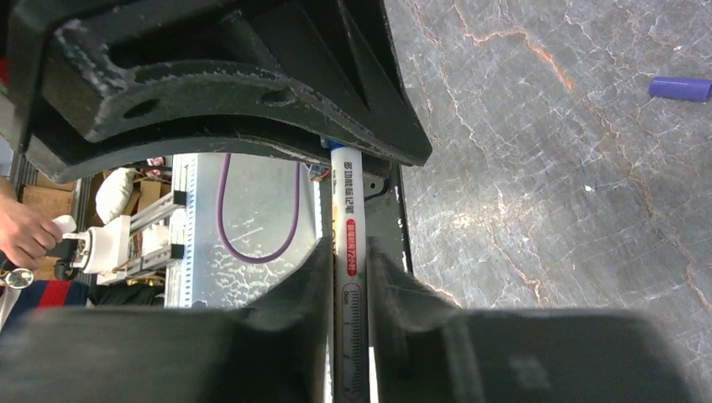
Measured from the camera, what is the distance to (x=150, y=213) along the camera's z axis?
0.783m

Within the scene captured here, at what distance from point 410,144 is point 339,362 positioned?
0.270ft

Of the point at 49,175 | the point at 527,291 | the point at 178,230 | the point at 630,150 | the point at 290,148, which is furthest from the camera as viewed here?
the point at 178,230

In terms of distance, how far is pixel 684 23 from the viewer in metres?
0.243

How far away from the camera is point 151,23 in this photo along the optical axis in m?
0.062

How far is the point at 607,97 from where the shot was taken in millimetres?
267

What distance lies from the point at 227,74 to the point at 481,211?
0.927ft

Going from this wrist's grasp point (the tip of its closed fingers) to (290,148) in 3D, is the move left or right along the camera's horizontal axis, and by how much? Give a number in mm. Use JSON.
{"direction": "left", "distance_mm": 21}

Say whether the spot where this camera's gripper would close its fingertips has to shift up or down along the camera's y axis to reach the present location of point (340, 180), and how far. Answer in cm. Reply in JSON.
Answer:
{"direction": "up", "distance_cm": 2.5}

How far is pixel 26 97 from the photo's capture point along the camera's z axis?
0.231 feet

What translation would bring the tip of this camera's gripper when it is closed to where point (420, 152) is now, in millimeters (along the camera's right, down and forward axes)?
(28, -37, -4)

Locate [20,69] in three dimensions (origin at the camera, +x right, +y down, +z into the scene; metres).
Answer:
(-0.060, -0.024, 0.065)

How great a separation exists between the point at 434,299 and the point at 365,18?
3.91 inches

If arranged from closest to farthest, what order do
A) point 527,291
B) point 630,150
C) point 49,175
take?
1. point 49,175
2. point 630,150
3. point 527,291

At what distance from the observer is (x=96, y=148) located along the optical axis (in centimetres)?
8.8

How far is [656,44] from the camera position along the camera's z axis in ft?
0.826

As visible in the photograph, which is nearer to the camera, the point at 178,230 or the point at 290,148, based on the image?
the point at 290,148

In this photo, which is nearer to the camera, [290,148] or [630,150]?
[290,148]

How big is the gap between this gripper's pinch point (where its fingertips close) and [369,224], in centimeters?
25.0

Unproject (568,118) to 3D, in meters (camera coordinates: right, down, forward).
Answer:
(0.168, -0.066, 0.282)

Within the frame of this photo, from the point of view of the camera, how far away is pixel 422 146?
148mm

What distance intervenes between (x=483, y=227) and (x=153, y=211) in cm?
71.2

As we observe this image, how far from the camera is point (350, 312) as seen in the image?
0.367ft

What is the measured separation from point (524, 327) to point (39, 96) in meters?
0.092

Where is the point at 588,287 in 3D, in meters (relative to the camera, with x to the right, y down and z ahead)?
(0.167, 0.060, 0.257)

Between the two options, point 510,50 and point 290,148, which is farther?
point 510,50
